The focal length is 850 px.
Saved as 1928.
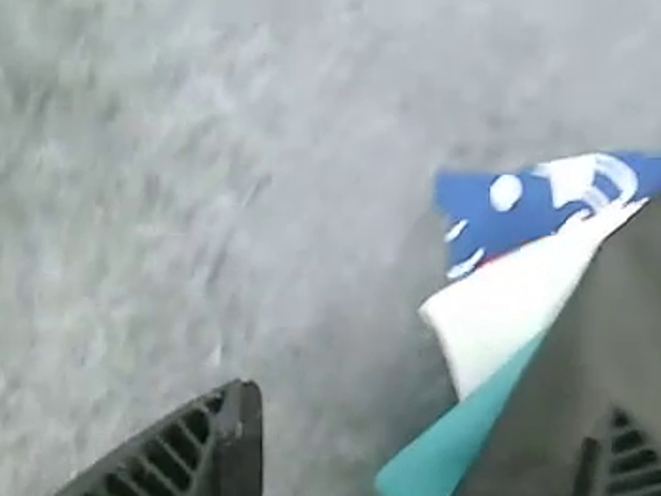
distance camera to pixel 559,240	0.297 m
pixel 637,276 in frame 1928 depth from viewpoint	0.249 m
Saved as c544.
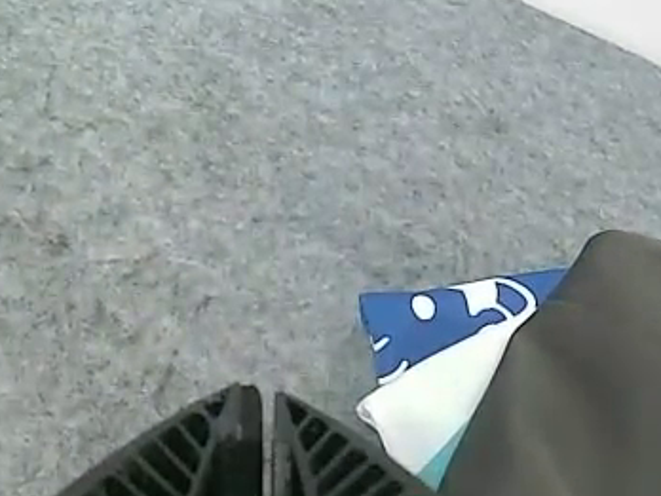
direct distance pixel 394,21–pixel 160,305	0.245 m
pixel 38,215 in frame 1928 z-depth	0.277 m
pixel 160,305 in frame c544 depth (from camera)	0.326 m
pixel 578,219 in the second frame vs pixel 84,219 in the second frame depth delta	0.116 m
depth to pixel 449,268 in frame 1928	0.318 m
